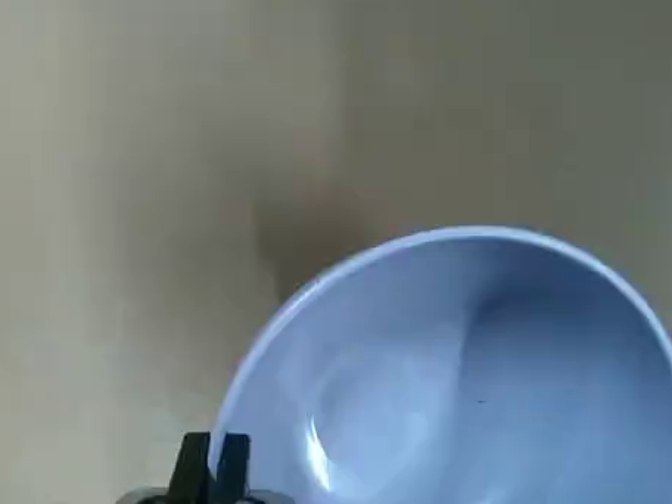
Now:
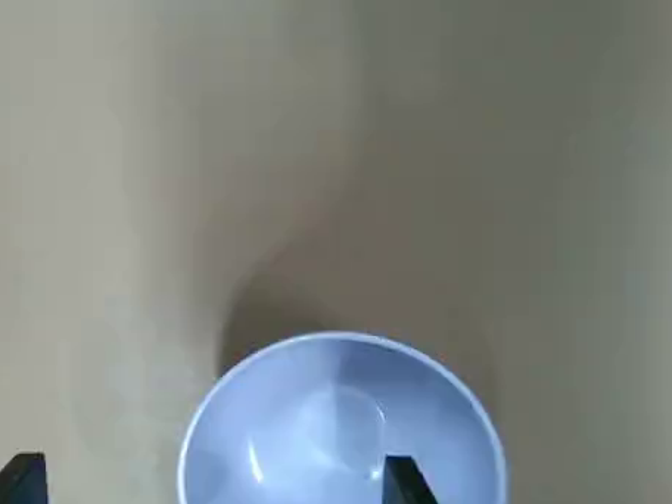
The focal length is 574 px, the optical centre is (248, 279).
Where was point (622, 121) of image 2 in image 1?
out of view
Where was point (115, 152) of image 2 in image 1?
[96, 59]
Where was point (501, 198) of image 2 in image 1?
[598, 121]
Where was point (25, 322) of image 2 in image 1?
out of view
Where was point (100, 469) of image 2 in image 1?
[80, 461]
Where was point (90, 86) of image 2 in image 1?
out of view
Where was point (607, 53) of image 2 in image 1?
out of view
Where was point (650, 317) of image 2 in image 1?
out of view
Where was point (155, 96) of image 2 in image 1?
out of view
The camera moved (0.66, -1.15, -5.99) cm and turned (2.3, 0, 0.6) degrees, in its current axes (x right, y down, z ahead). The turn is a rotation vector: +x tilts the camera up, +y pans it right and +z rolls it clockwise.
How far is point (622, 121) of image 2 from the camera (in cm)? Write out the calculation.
In image 1: out of view, so can't triangulate
Depth ≈ 25.1 cm
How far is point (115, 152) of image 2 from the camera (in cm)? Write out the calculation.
In image 1: (96, 59)
Lens distortion: small
Corrected for the turn = (96, 59) rotated by (-2.3, 0, -0.6) degrees = (96, 87)
Shift in y = 87 − 152 = -65 px
Pixels from centre = 87 − 279 = -192 px
Depth = (focal length × move down − pixels from centre × move ahead) ÷ shift = (574 × (-1.15) − (-192) × (-5.99)) ÷ (-65) = (-660.1 − 1150.08) ÷ (-65) = -1810.18 ÷ (-65) = 27.8 cm
